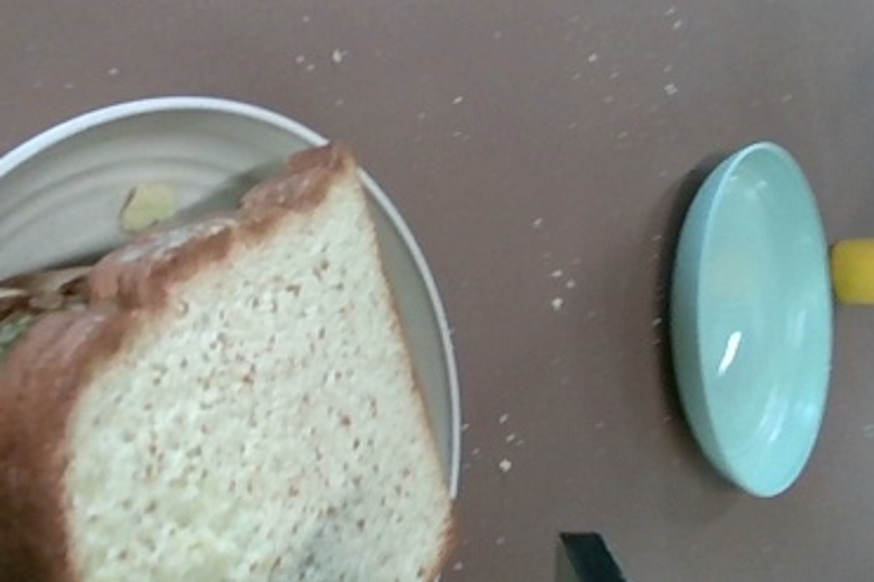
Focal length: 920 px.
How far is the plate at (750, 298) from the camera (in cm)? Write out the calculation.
True span ~ 19.4 cm
Edges: (750, 147), (750, 491)
Span in the image = 491 - 147 = 344 px
Depth = focal length * true span / span in the image = 920 * 19.4 / 344 = 51.9 cm
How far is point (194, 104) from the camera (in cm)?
25.1
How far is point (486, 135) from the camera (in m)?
0.376
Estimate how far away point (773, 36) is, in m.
0.620
